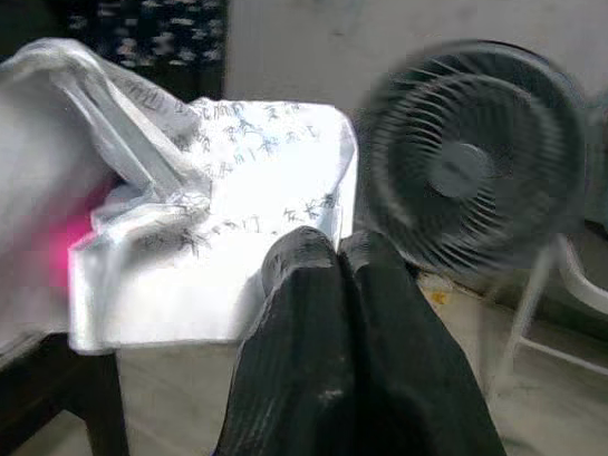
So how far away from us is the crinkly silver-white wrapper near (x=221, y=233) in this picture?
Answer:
It's 0.117 m away.
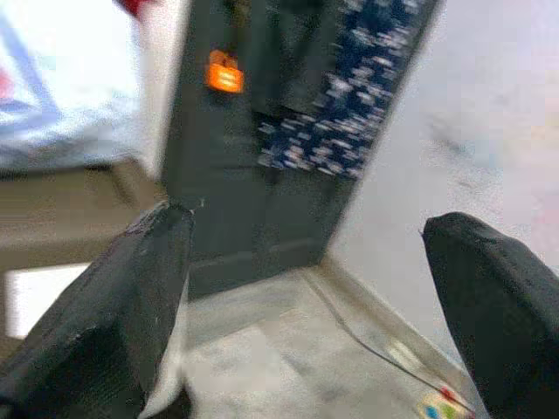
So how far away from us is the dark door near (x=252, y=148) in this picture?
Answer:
It's 0.952 m away.
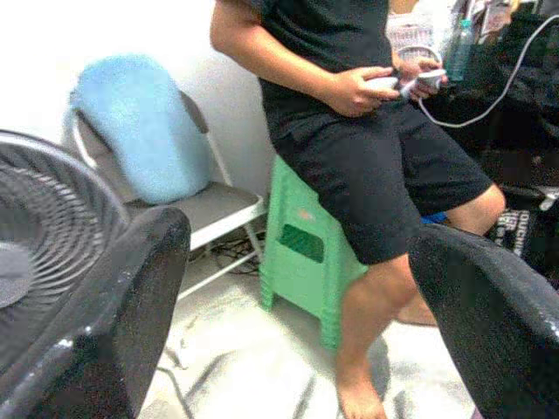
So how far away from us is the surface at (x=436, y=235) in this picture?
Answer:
It's 0.089 m away.
